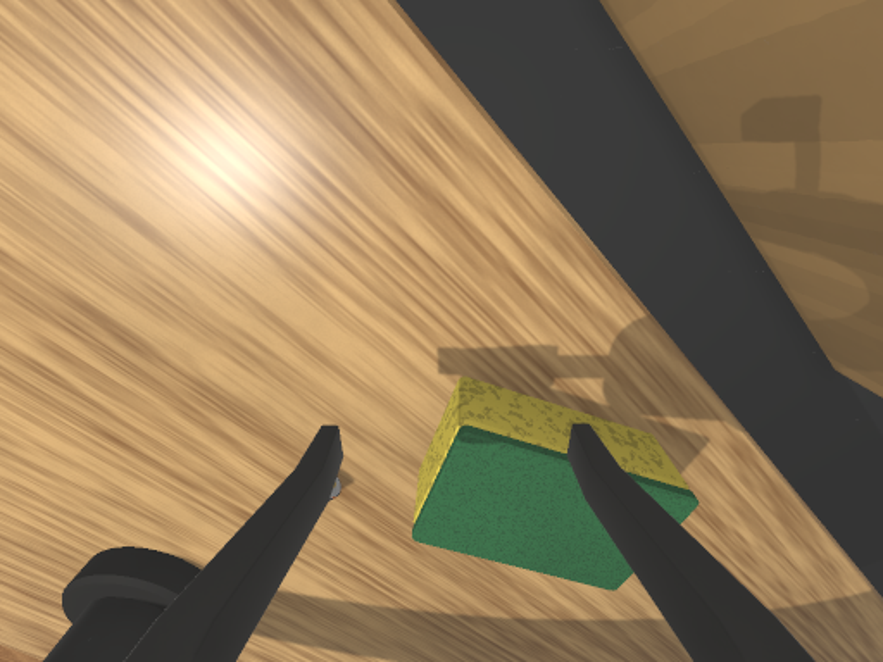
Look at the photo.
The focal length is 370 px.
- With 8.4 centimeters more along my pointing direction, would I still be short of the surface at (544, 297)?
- no
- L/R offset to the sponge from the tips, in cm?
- 3.0 centimeters right
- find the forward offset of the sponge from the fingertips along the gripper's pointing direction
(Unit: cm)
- 1.3 centimeters
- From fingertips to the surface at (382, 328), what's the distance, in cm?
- 6.3 centimeters
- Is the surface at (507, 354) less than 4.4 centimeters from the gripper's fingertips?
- no
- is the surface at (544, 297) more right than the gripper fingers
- yes
